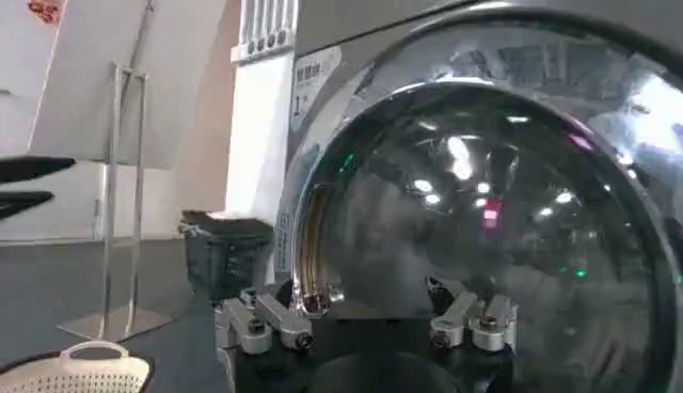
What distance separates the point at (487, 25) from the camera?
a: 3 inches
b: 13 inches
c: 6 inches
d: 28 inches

b

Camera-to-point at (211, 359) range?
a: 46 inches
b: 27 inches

a

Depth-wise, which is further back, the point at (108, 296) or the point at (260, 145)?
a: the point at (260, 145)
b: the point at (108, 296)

a

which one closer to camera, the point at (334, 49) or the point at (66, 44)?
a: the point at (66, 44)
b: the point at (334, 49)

b

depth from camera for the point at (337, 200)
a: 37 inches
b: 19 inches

b

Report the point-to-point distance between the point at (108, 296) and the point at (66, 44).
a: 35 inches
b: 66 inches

a

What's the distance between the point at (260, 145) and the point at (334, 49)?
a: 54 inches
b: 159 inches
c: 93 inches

a

